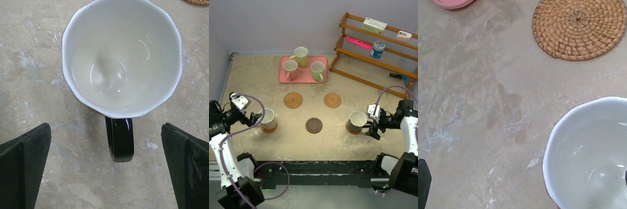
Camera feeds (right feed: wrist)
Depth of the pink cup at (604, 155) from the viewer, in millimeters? 245 millimeters
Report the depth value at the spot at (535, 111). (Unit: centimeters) 36.1 centimeters
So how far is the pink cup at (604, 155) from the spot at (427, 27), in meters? 0.295 meters
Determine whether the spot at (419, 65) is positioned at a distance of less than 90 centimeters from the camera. yep
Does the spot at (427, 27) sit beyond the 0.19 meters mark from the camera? yep
